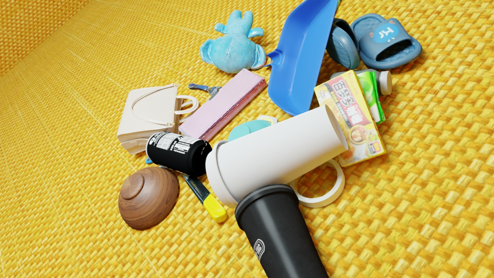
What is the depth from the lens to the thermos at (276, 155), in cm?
60.4
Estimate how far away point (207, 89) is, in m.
0.965
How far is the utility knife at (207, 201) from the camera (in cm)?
73.2
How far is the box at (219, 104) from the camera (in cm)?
86.1
